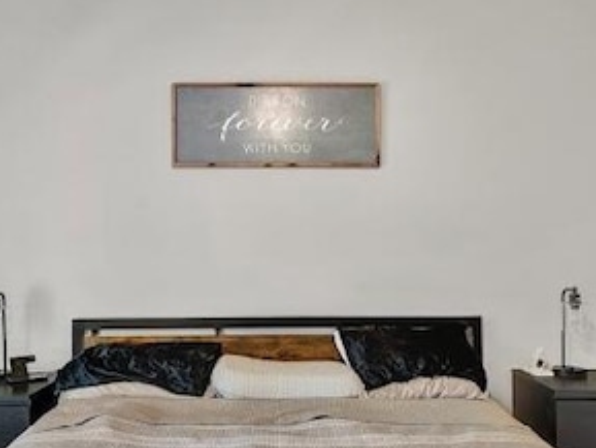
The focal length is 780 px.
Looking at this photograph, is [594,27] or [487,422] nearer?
[487,422]

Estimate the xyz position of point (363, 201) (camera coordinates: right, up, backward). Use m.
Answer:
(0.30, 0.10, -3.56)

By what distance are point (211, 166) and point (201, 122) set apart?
0.20 metres

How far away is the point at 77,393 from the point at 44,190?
0.97 metres

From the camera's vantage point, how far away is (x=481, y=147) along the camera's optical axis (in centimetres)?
357

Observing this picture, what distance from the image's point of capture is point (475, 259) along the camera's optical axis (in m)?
3.57

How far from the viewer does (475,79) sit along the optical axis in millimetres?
3579

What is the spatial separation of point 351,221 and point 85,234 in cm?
120

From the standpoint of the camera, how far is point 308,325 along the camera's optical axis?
138 inches

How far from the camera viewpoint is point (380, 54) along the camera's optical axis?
141 inches

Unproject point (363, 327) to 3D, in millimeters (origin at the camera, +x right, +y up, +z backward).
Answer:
(293, -457, -3492)

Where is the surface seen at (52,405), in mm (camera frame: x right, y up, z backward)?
(-1023, -756, -3283)

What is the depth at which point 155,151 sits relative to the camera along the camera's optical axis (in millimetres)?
3547

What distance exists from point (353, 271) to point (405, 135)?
66 centimetres

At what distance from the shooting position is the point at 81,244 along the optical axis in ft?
11.6

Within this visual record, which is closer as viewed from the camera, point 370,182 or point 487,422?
point 487,422

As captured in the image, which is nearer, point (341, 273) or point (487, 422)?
point (487, 422)

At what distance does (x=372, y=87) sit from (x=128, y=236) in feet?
4.23

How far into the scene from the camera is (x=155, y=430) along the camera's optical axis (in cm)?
261

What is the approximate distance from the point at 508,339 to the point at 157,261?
1.63m

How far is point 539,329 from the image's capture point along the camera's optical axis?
11.7 feet
